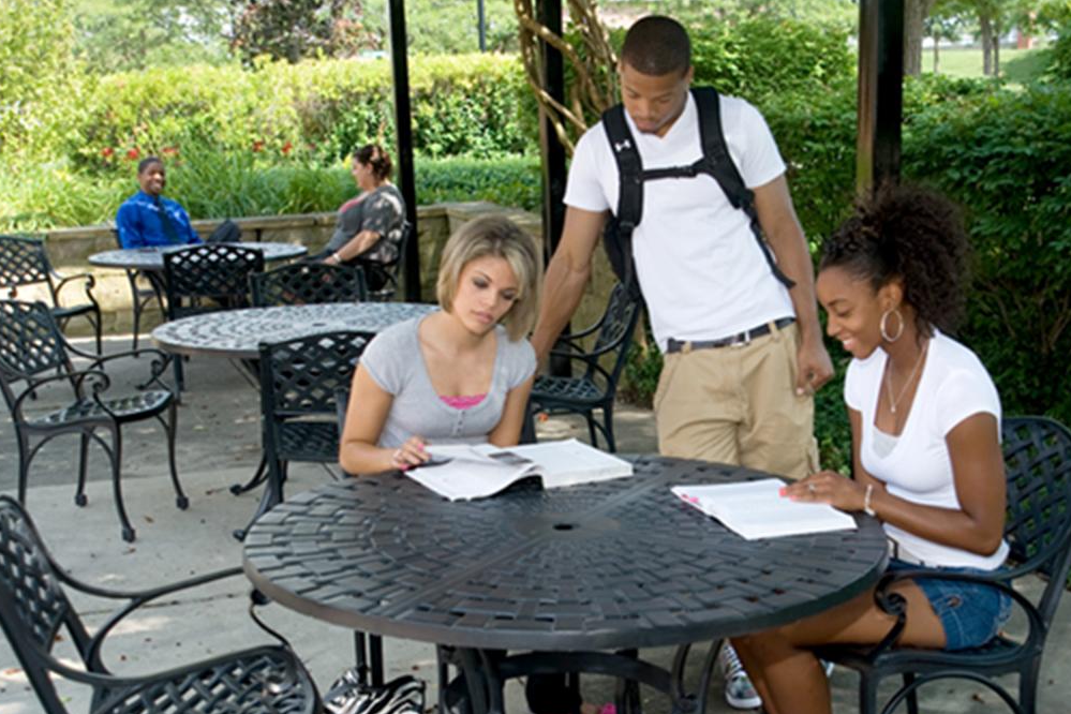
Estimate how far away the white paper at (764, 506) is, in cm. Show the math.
Opposite edges: (672, 488), (856, 527)
Real size ≈ 40.9 cm
Size in the image = √((856 − 672)² + (527 − 488)²) = 188 px
Focal length ≈ 1370 px
Distance = focal length × real size ÷ size in the image = 1370 × 40.9 ÷ 188 = 298.0 cm
